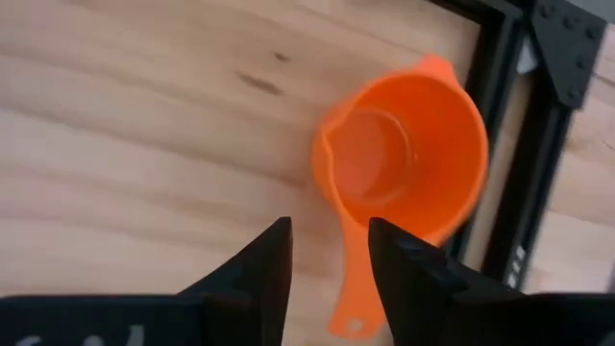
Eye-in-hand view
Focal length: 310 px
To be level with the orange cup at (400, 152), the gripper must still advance 11cm.
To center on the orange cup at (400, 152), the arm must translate right.
